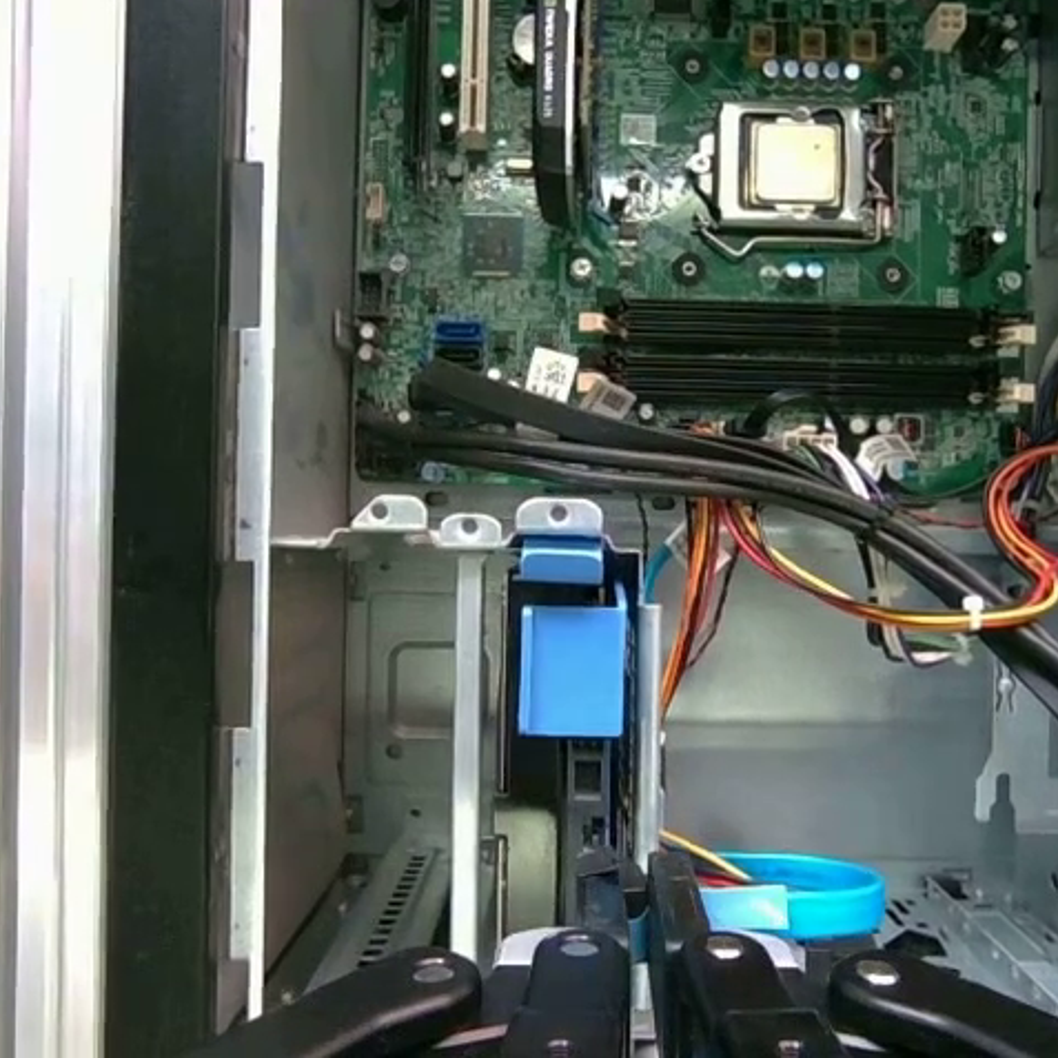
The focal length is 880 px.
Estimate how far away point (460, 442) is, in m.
0.26
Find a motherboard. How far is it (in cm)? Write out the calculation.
Position in the image: (659, 209)
Endpoints: (358, 242), (1025, 242)
Size in the image = 1025 - 358 = 667 px
Actual size ≈ 24.5 cm
Depth = focal length × actual size / size in the image = 880 × 24.5 / 667 = 32.3 cm
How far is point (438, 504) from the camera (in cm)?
32.4
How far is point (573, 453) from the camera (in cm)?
24.8
